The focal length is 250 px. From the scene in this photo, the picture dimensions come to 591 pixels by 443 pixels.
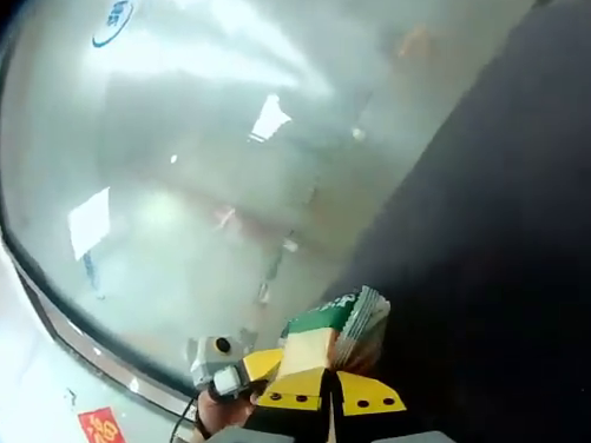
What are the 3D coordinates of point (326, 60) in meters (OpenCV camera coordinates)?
(0.029, -0.192, 0.248)

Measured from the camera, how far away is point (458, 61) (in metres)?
0.216

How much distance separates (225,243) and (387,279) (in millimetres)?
261

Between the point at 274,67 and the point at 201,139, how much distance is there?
135 mm

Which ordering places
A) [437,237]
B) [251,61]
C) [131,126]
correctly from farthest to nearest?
[131,126] > [251,61] > [437,237]

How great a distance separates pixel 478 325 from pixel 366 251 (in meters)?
0.199

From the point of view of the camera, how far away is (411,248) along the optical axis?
7.90 inches

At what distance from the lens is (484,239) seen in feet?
0.395

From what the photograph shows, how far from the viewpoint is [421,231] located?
0.195 metres

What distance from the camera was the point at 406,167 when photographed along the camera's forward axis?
0.291 metres

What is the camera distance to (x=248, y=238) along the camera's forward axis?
0.376 m

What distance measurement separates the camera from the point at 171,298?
472mm

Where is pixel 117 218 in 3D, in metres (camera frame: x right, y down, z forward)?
(-0.349, -0.018, 0.395)

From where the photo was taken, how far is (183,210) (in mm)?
369

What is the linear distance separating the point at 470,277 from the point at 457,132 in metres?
0.163

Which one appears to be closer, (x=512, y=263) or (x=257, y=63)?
(x=512, y=263)

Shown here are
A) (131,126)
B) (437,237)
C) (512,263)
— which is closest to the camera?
(512,263)

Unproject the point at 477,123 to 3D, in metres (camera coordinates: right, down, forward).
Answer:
(0.162, -0.099, 0.173)

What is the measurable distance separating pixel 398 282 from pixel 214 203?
0.902 ft

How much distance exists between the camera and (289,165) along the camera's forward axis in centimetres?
31.7

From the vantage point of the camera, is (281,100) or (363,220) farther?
(363,220)

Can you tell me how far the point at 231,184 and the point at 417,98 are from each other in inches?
10.52

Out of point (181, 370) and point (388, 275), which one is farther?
point (181, 370)
